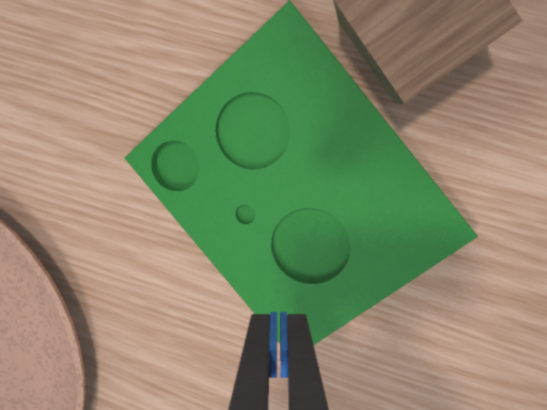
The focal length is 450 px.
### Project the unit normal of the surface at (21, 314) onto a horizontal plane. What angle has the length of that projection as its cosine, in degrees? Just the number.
90

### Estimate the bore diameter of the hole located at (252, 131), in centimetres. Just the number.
3.6

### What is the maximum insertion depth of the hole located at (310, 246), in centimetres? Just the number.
0.6

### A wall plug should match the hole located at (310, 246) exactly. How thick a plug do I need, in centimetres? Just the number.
3.8

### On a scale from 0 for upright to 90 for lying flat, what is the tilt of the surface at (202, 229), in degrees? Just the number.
90

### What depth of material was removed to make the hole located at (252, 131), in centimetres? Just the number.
0.5

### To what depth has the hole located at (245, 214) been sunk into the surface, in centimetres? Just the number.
0.4

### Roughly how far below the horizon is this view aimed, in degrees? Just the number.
74

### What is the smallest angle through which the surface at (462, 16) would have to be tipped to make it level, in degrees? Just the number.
0

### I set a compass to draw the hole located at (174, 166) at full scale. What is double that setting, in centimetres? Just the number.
2.5

